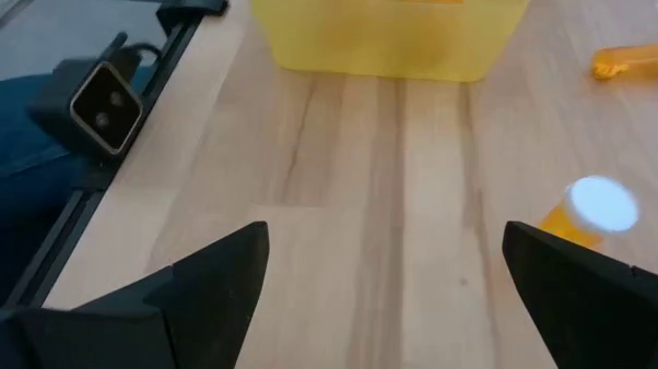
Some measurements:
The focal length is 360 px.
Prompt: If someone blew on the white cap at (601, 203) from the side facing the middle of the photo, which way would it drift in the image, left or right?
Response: right

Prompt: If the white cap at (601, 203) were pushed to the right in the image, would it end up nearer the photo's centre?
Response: no

